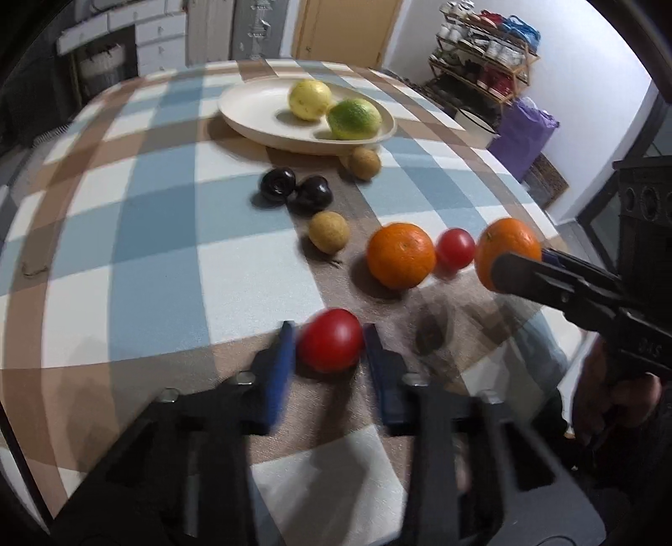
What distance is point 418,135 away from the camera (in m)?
0.314

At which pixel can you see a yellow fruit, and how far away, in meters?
[310, 100], 0.225 meters

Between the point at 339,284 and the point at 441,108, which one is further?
the point at 441,108

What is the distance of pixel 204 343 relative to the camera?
118mm

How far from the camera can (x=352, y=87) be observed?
1.273 feet

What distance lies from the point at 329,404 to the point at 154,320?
0.340 ft

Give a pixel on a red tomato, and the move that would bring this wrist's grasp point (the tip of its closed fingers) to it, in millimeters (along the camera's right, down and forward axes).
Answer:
(331,340), offset (1, -2, -23)

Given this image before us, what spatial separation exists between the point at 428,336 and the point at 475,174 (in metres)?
0.257

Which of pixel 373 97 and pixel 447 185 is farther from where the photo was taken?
pixel 373 97

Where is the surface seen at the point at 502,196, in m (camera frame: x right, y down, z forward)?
(0.234, -0.089, 0.282)

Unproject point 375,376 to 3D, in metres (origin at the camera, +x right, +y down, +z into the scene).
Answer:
(0.017, 0.042, 0.087)

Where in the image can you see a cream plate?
(252,126)

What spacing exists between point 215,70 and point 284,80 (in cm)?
20.4

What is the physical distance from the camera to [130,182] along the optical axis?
166mm

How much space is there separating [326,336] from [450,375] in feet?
0.288

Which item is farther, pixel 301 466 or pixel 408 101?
pixel 408 101

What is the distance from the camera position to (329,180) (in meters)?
0.209

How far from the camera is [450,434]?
53 mm

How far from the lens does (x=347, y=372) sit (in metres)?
0.125

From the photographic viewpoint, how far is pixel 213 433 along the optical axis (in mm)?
51
